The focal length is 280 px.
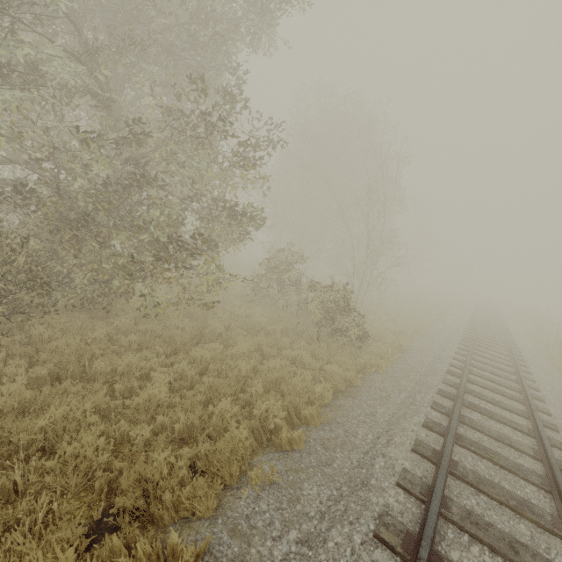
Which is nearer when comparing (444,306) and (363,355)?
(363,355)

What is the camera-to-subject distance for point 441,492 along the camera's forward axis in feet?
12.3

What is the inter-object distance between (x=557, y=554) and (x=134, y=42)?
40.2 feet

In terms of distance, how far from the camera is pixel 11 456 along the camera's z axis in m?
3.91

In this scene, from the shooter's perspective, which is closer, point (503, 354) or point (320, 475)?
point (320, 475)

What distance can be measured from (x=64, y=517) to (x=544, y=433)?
8.48 metres

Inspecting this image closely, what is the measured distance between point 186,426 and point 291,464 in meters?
1.97

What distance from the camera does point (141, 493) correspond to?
3482mm

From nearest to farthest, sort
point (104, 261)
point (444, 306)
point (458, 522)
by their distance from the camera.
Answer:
point (458, 522)
point (104, 261)
point (444, 306)

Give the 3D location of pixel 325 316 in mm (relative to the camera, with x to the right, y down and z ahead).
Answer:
(1695, 1360, 10742)

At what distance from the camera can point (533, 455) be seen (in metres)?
5.36

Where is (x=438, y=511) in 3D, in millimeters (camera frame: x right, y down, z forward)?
(1929, 2821, 3439)

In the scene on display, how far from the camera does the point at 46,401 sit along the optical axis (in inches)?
175

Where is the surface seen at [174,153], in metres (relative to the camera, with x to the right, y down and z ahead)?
(-2.87, -3.44, 7.56)

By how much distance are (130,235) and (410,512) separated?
32.2 feet

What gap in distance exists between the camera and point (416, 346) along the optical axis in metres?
11.7

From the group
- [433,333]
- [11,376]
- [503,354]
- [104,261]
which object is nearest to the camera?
[11,376]

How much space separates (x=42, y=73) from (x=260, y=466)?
29.7ft

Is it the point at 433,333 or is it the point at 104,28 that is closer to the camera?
the point at 104,28

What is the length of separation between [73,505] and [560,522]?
21.3 ft

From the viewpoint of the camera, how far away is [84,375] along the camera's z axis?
19.5 ft

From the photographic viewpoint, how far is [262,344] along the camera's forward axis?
8.32m

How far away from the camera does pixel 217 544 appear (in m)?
2.90
